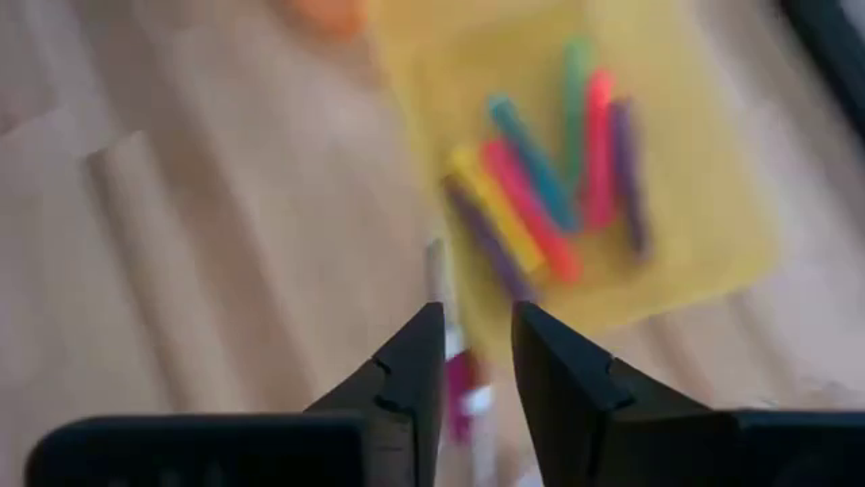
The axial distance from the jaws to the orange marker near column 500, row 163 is 14.4 centimetres.
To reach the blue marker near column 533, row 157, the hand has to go right.
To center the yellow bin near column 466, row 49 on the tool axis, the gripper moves 0.4 centimetres right and 7.2 centimetres up.
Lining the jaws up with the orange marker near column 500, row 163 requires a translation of 2.2 centimetres right and 1.3 centimetres up.
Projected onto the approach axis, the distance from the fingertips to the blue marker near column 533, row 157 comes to 14.2 centimetres.
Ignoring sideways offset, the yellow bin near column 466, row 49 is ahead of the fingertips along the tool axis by 18.0 centimetres.
